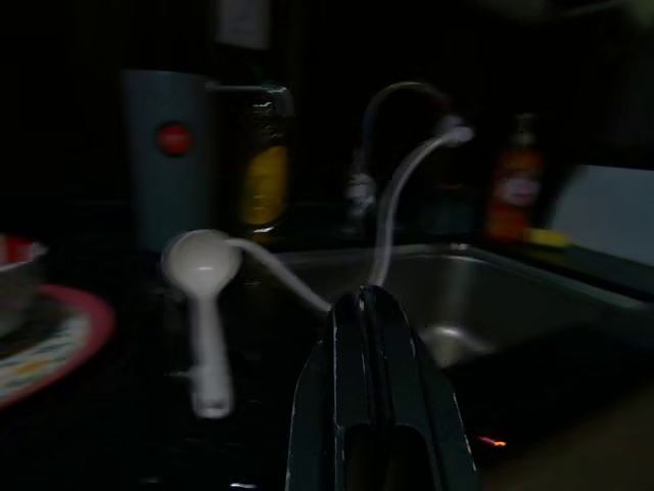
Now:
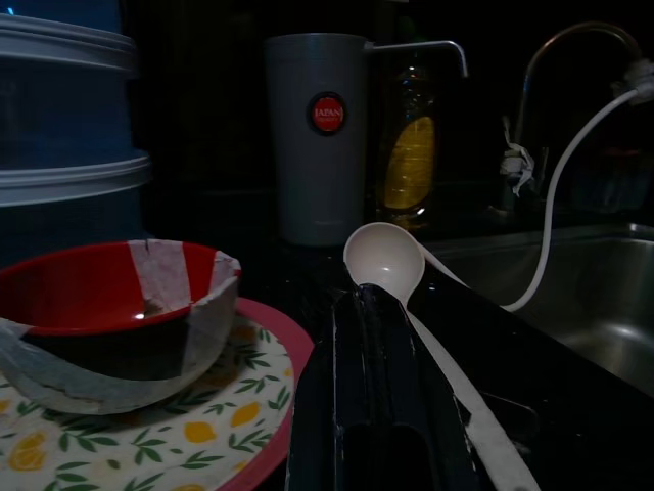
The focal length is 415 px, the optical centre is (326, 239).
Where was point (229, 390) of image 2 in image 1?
[24, 353]
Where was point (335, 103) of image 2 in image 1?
[181, 131]
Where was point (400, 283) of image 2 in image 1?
[214, 281]
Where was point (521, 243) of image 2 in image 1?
[365, 257]
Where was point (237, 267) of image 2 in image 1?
[40, 253]
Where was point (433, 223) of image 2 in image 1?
[289, 237]
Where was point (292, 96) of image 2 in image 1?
[143, 122]
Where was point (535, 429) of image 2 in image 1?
[261, 372]
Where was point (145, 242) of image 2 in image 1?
out of view
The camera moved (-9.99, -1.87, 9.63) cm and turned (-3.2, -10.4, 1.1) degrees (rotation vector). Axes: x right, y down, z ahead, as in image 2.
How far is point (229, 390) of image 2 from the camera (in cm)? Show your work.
Same point in image 1: (24, 353)
Lens distortion: small
Without the rotation = (24, 353) rotated by (3.2, 10.4, -1.1) degrees = (131, 323)
Parallax in x = 131 − 229 = -98 px
Pixels from centre = 131 − 326 = -195 px
Depth = (focal length × move right − pixels from centre × move ahead) / parallax = (415 × (-9.99) − (-195) × 9.63) / (-98) = (-4145.85 − (-1877.85)) / (-98) = -2268 / (-98) = 23.1 cm
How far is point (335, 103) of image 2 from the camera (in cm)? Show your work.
Same point in image 1: (181, 131)
Lens distortion: small
Without the rotation = (181, 131) rotated by (3.2, 10.4, -1.1) degrees = (258, 113)
Parallax in x = 258 − 335 = -77 px
Pixels from centre = 258 − 326 = -68 px
Depth = (focal length × move right − pixels from centre × move ahead) / parallax = (415 × (-9.99) − (-68) × 9.63) / (-77) = (-4145.85 − (-654.84)) / (-77) = -3491.01 / (-77) = 45.3 cm
